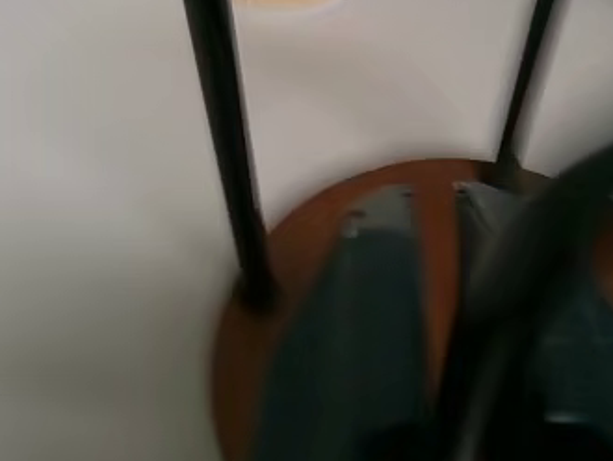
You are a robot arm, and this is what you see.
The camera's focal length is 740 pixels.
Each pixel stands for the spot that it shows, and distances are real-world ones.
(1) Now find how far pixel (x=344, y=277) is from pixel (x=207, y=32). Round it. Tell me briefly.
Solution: Straight line: 4 cm.
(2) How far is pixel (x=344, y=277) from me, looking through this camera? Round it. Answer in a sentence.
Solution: That's 7 cm.
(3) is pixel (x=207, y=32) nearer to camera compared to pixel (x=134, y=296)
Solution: Yes.
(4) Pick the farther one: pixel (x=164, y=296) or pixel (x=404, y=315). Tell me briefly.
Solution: pixel (x=164, y=296)
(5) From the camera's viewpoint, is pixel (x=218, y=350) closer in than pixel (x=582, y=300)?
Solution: No.
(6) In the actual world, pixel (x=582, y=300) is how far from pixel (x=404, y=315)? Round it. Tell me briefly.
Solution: ~2 cm
